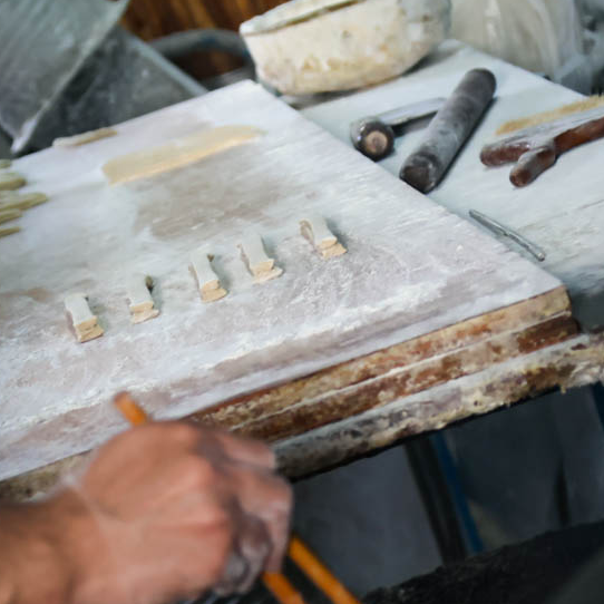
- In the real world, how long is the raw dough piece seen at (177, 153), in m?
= 0.18
